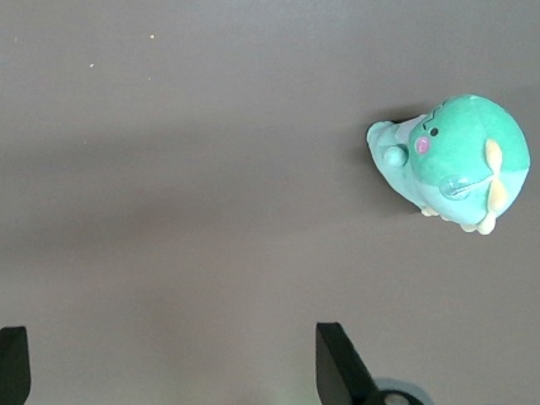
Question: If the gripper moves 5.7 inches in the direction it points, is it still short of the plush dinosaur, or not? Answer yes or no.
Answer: yes

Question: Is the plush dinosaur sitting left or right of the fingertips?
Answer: right

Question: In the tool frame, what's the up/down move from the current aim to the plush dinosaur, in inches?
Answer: up 0.9

